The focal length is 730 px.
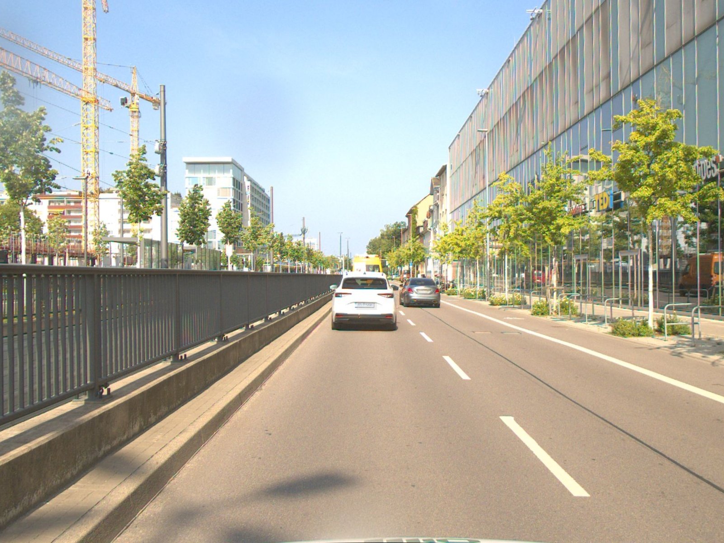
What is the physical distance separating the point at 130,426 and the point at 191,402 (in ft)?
6.49

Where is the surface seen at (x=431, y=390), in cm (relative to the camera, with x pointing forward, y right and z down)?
(964, 92, 150)

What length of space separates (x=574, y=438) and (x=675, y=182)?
48.5ft

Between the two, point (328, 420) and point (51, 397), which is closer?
point (51, 397)

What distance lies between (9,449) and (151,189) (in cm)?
2702

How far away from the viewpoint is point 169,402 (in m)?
7.05

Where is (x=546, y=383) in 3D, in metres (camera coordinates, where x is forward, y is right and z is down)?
(10.79, 2.74, 1.58)

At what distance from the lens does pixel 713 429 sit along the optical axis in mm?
7490

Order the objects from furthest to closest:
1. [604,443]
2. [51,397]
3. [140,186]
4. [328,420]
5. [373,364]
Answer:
[140,186], [373,364], [328,420], [604,443], [51,397]

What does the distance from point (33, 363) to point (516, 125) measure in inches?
2059

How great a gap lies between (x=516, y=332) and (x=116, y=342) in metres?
16.2

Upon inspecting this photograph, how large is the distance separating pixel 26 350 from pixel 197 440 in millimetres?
2055

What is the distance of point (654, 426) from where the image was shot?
7590 mm

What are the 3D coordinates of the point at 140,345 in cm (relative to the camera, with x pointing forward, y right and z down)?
(688, -206, 66)

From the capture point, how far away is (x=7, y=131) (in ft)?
62.4

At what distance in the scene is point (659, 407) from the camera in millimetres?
8745

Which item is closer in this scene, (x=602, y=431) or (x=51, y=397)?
(x=51, y=397)

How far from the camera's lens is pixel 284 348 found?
45.4 feet

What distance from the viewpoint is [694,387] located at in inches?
412

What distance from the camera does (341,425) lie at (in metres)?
7.52

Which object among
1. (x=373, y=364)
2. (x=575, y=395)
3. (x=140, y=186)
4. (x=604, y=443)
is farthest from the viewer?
(x=140, y=186)

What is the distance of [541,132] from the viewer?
4600 centimetres
